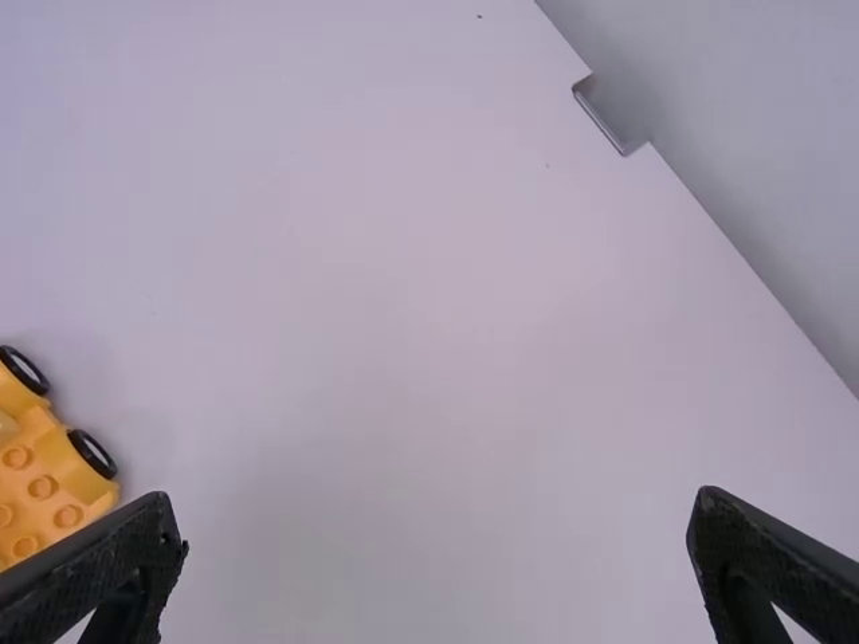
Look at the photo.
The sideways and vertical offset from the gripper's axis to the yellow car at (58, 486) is 0.153 m to the left and 0.077 m down.
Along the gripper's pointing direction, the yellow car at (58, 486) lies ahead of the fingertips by 0.091 m.
